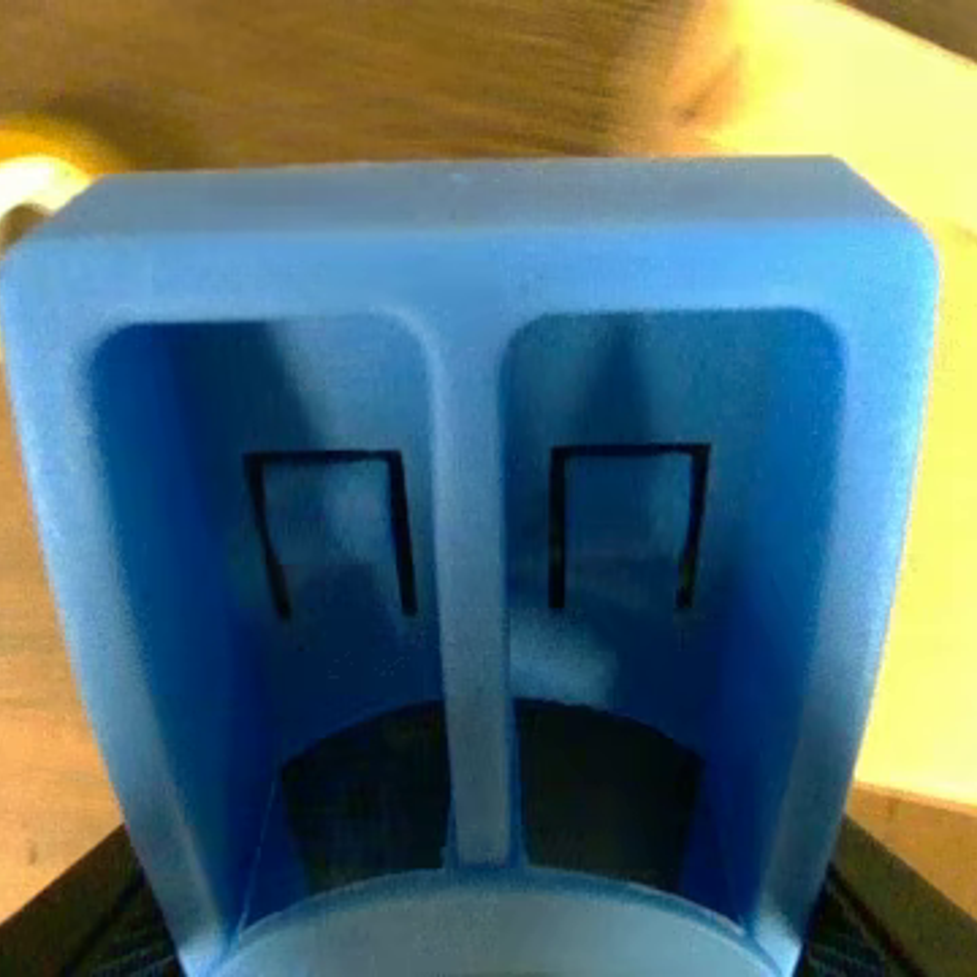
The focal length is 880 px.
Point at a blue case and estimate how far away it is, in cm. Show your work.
Position in the image: (473, 416)
Edges: (50, 565), (896, 565)
Size in the image = 896 - 50 = 846 px
Physical size ≈ 5.3 cm
Depth = focal length × physical size / size in the image = 880 × 5.3 / 846 = 5.5 cm
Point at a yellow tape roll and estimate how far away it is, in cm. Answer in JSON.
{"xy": [25, 161], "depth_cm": 21.2}
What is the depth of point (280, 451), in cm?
6.3
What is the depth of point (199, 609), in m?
0.07
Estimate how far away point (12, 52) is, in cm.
22.2
